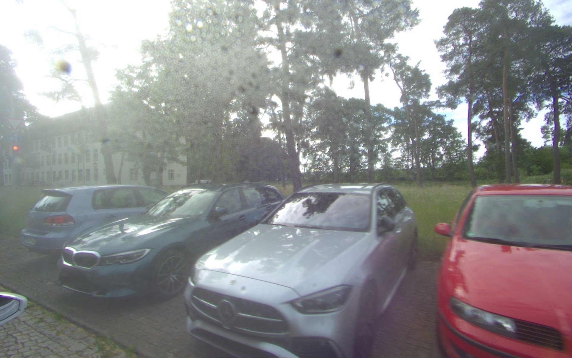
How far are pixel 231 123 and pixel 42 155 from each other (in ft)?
225

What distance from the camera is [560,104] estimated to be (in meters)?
32.7

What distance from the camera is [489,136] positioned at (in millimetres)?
46581

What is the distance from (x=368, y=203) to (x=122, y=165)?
4827 centimetres

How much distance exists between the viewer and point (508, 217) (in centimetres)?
369

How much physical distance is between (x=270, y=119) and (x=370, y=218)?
24.4 feet

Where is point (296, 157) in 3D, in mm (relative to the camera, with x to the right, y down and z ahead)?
(430, -1064, 12234)

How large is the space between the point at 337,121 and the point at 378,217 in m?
9.83

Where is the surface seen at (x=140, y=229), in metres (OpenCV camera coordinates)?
(-1.96, 0.58, 3.93)

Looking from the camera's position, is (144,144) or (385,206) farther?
(144,144)

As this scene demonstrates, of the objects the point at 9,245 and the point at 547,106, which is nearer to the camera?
the point at 9,245

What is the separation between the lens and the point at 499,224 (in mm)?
3728

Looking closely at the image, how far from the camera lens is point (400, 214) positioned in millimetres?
4410

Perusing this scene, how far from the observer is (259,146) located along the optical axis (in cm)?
979

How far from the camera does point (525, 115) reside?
127 ft

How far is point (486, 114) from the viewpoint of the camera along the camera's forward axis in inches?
1782

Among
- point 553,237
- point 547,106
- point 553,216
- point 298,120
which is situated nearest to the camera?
point 553,237

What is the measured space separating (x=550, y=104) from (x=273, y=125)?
3841cm

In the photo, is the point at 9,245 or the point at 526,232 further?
the point at 9,245

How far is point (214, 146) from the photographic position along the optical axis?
999 inches

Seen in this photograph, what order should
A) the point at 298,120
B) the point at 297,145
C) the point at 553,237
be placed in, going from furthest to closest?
the point at 297,145
the point at 298,120
the point at 553,237

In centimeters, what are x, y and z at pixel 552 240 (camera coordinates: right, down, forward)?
(309, 62, 339)

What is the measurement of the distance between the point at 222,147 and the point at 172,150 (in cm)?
1253
